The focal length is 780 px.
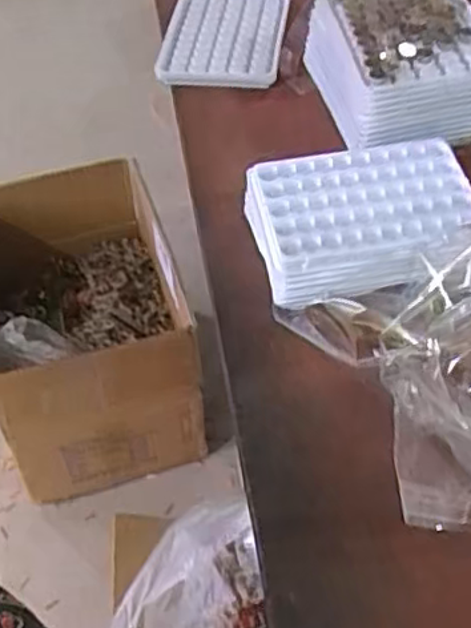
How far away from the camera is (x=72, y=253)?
1.351 m

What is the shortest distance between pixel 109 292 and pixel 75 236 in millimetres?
161

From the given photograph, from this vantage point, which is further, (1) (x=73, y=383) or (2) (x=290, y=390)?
(1) (x=73, y=383)

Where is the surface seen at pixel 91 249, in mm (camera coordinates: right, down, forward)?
(-253, -113, 1351)

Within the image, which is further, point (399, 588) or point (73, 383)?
point (73, 383)

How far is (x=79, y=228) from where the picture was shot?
131.2 cm

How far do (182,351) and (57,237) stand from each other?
1.490ft

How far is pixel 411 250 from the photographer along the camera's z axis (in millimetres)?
446

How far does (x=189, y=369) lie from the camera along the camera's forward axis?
1011 millimetres

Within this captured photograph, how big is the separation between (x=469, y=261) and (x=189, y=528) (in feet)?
1.575

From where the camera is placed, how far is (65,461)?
1.079 metres

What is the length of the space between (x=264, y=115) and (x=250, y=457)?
28.6 cm

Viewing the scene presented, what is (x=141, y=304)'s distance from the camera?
122.2cm

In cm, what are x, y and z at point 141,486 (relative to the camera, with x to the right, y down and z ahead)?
(-14.3, 26.2, 118.4)

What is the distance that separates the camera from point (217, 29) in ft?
2.161

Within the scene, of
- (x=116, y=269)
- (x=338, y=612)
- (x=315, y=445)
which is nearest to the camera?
(x=338, y=612)

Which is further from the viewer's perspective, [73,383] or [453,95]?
[73,383]

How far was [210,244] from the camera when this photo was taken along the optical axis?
512 millimetres

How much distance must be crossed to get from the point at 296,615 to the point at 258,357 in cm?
14.4

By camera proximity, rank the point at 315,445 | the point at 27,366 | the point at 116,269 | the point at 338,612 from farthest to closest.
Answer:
the point at 116,269 > the point at 27,366 > the point at 315,445 > the point at 338,612

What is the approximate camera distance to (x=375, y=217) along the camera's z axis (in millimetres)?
467

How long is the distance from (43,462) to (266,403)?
718mm

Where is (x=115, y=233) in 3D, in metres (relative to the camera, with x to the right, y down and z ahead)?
(-0.207, -0.139, 1.327)
